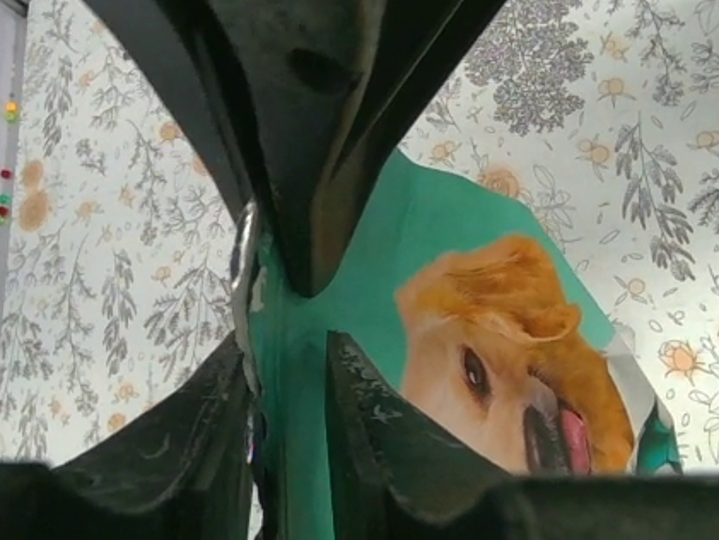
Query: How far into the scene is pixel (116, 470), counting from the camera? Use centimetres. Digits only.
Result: 7.6
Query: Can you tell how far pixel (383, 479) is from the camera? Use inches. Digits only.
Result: 3.0
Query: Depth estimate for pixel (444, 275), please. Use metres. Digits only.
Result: 0.194
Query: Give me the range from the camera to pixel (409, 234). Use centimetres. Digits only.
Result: 18.7
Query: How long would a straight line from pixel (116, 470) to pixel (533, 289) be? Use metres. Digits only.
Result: 0.162
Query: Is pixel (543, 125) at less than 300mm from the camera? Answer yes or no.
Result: No
